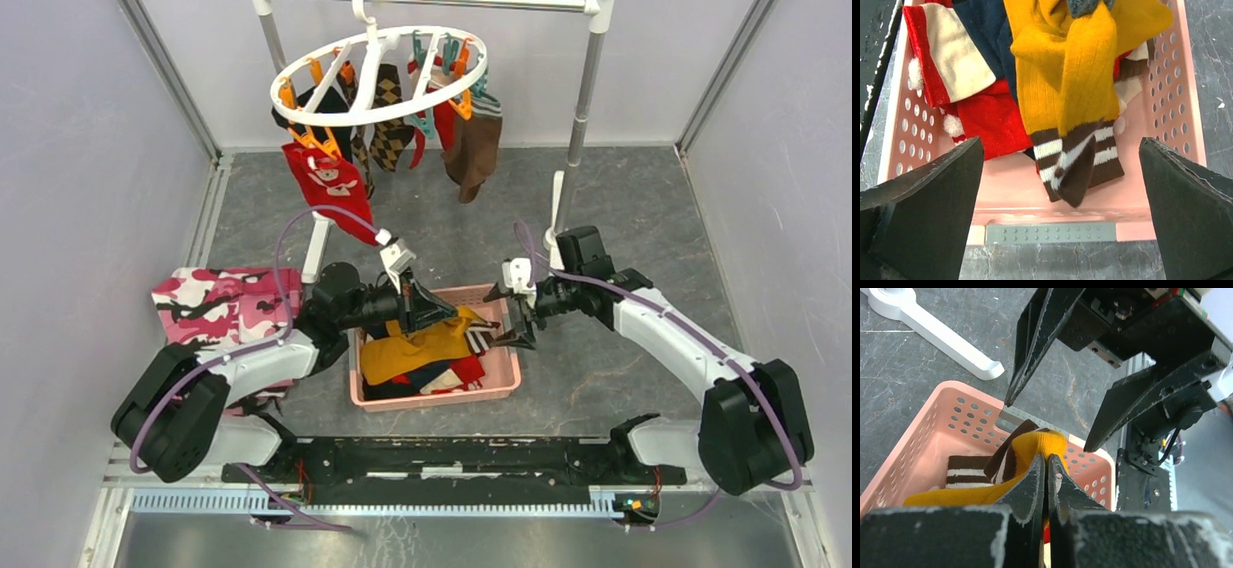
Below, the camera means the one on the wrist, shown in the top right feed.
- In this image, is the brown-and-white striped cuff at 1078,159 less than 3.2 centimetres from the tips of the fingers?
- Yes
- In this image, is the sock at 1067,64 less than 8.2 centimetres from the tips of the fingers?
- Yes
